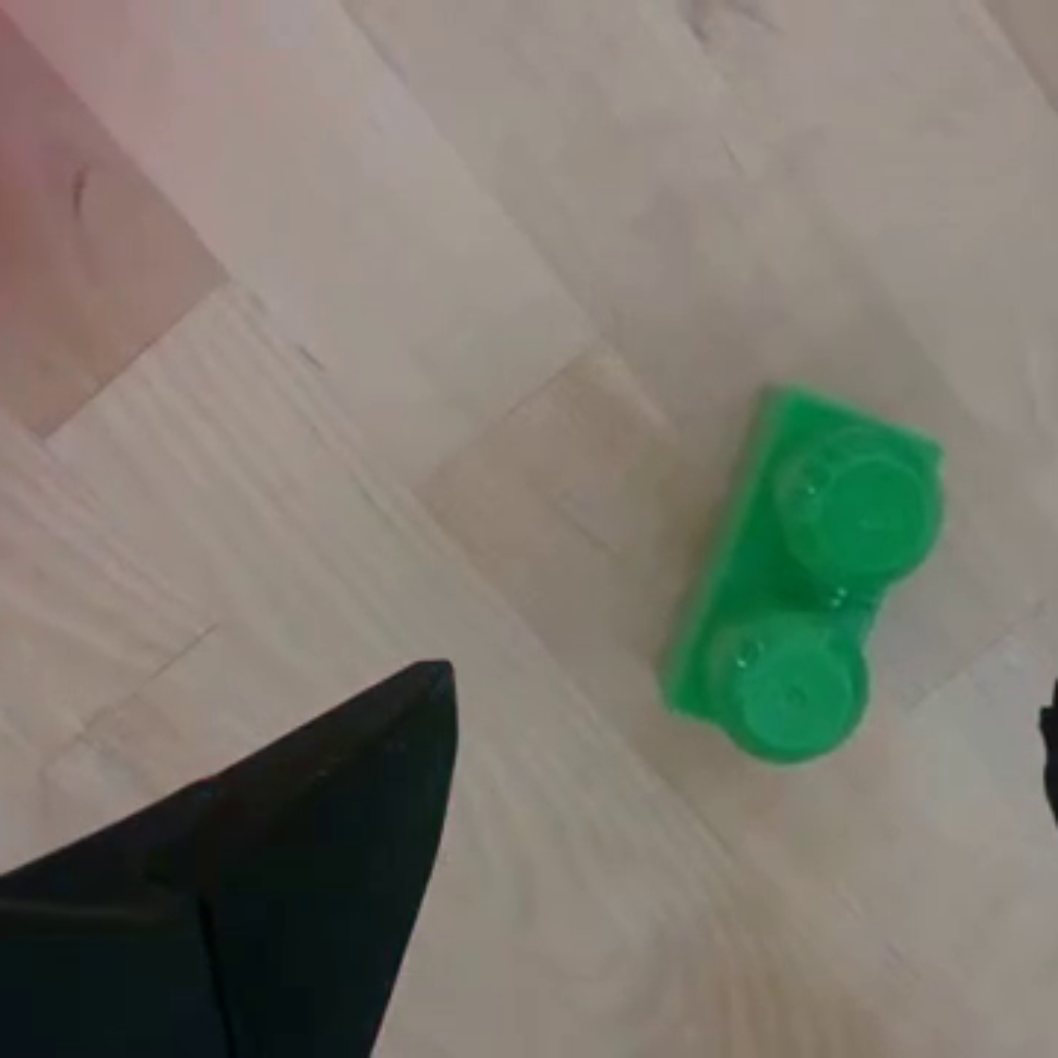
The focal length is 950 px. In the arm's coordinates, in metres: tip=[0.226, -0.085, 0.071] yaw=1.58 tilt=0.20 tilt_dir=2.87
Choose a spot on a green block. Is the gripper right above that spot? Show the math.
Green block: pixel (836, 504)
Going straight down, the gripper lands at: (679, 558)
Offset right in the image ≈ 0.021 m
Offset up in the image ≈ 0.016 m
Image right, in the arm's axes = (cos(yaw), sin(yaw)) = (cos(1.58), sin(1.58)) = (-0.009, 1.000)
Image up, in the arm's axes = (-sin(yaw), cos(yaw)) = (-1.000, -0.009)
Move = offset right · image right + offset up · image up = 0.021 · (-0.009, 1.000) + 0.016 · (-1.000, -0.009) = (-0.016, 0.021) m
New position = tip + move = (0.226, -0.085) + (-0.016, 0.021) = (0.210, -0.064) m
Distance to move = √((-0.016)² + 0.021²) = 0.026 m
Lined up (within 0.02 m)? 0.026 ≥ 0.02, so no
